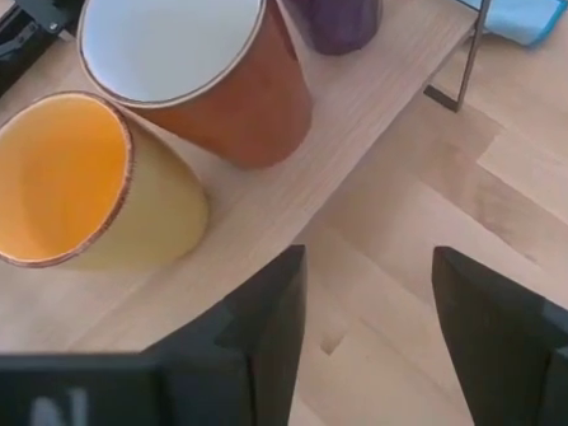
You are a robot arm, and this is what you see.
**Question:** does the yellow-green mug at (x=88, y=202) fall within 40 centimeters of gripper tips
True or false?
**Answer:** True.

**Question:** What's the horizontal offset of the teal cloth at (x=527, y=6) from the tool tip in this view?
**Answer:** 18.3 centimeters to the right.

**Question:** camera view, up or down, to get the fingers pointed at the teal cloth at (x=527, y=6)
**Answer:** Up.

**Question:** What depth does the camera see the teal cloth at (x=527, y=6) at?
**Answer:** 42.4 centimeters.

